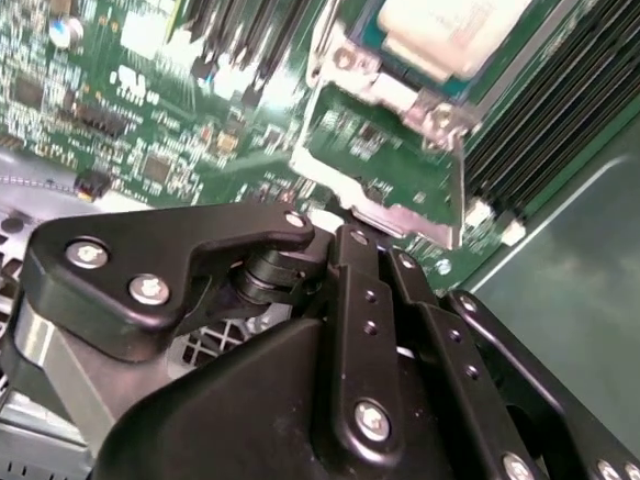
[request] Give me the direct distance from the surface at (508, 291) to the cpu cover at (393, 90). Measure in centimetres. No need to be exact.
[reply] 11 cm.
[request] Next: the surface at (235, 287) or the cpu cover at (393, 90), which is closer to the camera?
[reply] The surface at (235, 287).
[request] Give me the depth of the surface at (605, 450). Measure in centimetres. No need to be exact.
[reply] 9 cm.
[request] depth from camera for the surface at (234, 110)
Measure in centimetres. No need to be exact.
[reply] 18 cm.
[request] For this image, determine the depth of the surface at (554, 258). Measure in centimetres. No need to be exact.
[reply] 18 cm.
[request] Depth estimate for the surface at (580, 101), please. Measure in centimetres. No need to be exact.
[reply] 17 cm.
